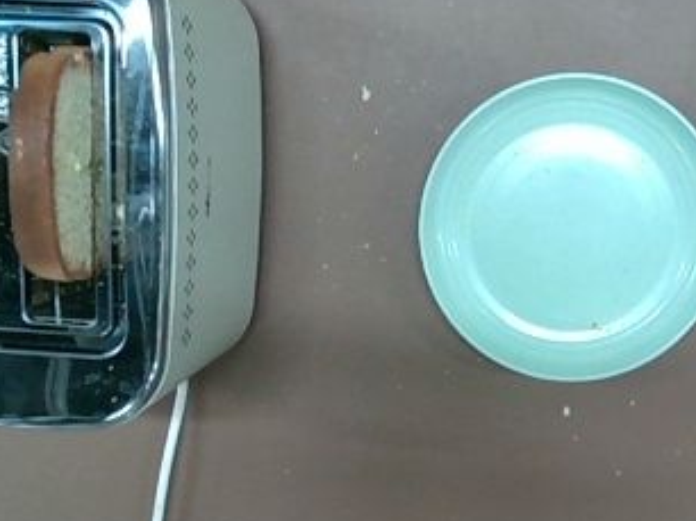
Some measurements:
Which one is more distant from the lens: pixel 522,121 or pixel 39,153?
Farther: pixel 522,121
How much distance separates the camera from pixel 562,187, in meters?
0.568 m from the camera.
I want to know how far pixel 610,221 is from the camera. Use meters.
I'd estimate 0.565 m.
Looking at this photo, what's the depth of pixel 503,194, in meters?
It's about 0.575 m away.
how far away is pixel 337,458 from the camera in this shot
Use meters.
0.624 m from the camera.
Please give distance of pixel 522,121 from pixel 562,187. Use meters.
Close to 0.051 m.
Estimate the distance that separates pixel 39,153 and pixel 610,221. Use meters.
It's about 0.347 m.
Q: distance between pixel 305,371 and pixel 337,458, in meters?
0.066 m
